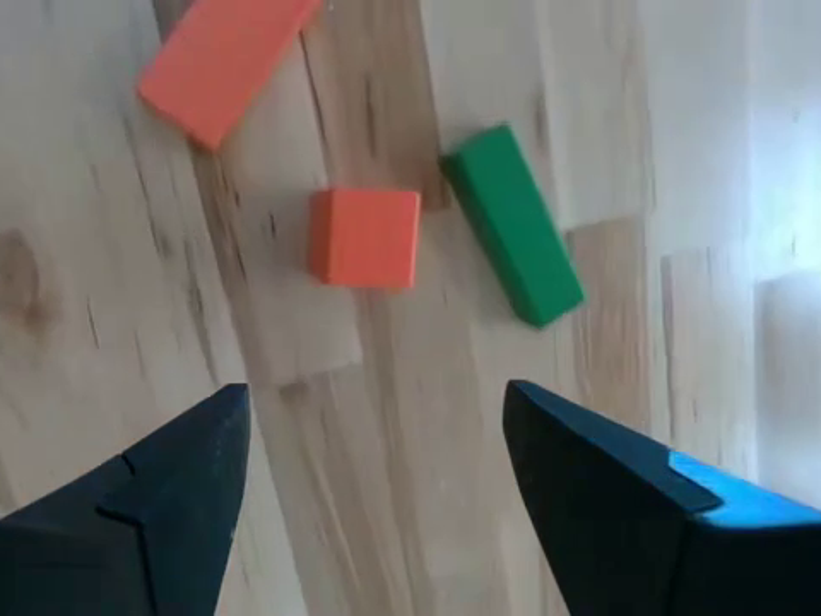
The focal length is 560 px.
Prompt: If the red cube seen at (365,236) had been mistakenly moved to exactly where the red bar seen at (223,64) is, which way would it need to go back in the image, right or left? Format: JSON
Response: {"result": "right"}

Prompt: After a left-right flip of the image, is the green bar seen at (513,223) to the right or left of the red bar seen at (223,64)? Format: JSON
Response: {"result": "left"}

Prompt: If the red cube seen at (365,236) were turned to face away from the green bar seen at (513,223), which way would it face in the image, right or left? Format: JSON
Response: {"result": "left"}

